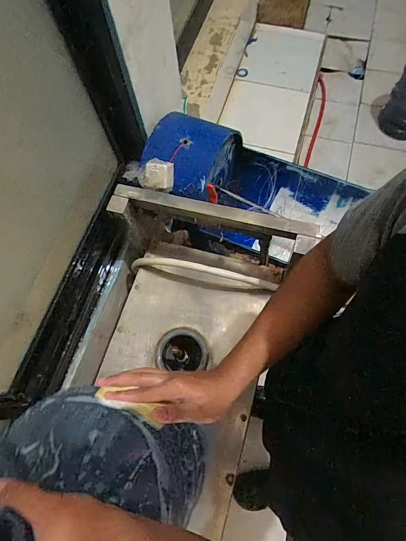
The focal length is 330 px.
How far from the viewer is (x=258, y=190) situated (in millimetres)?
990

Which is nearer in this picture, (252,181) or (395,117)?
(252,181)

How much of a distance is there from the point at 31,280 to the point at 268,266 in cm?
57.3

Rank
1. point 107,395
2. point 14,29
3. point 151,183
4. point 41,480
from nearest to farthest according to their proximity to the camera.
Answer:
point 41,480, point 107,395, point 14,29, point 151,183

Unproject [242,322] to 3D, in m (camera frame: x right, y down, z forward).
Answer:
(0.097, 0.125, 0.801)

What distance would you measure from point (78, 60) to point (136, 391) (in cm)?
61.4

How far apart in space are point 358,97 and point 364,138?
332 mm

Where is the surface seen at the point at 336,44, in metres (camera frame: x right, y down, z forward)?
(0.860, -1.452, 2.123)

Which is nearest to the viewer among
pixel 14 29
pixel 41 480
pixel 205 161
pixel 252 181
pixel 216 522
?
pixel 41 480

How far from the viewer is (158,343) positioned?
78.4 centimetres

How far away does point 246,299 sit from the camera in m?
0.839

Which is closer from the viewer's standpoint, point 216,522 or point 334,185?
point 216,522

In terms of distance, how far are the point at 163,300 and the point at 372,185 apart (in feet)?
4.888

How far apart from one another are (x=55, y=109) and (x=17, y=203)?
0.227 m

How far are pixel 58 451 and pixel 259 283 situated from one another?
0.533m

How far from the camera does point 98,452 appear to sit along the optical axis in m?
0.383

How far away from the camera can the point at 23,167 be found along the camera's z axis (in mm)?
751

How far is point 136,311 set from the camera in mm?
822

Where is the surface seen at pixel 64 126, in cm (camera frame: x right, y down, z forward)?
(-30.9, -32.0, 73.6)

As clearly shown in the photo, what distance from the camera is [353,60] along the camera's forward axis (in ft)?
7.205

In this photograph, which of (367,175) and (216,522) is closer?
(216,522)

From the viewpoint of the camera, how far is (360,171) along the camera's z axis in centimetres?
183.4

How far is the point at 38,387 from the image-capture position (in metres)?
0.750
